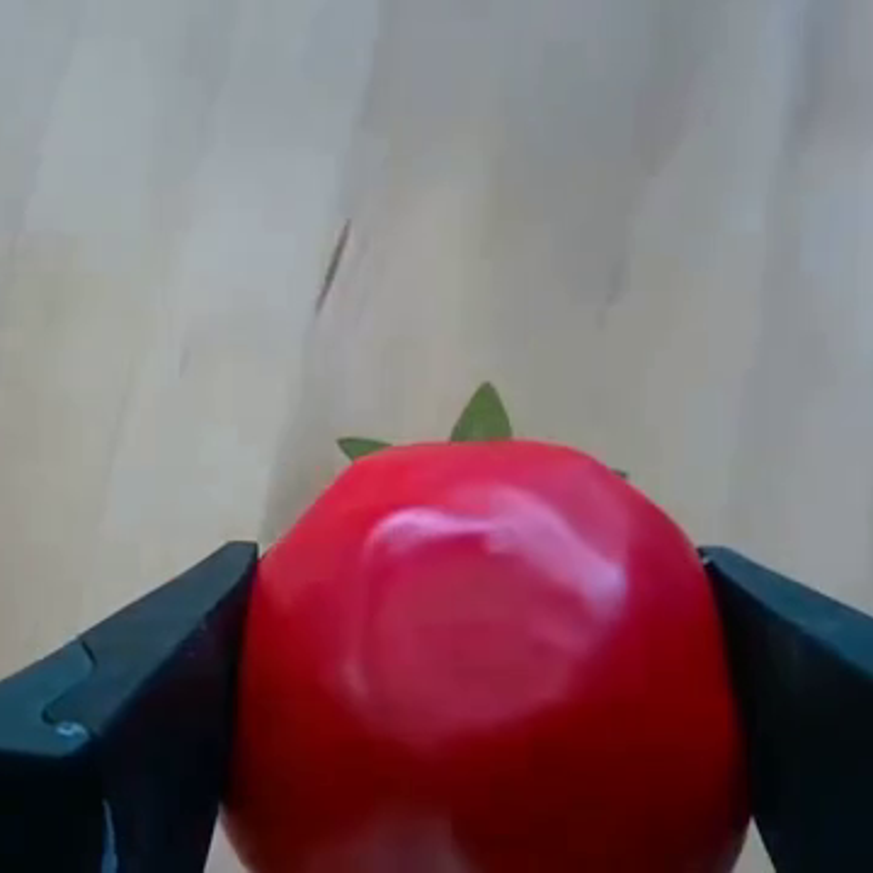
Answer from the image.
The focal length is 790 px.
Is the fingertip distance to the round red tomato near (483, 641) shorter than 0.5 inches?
No
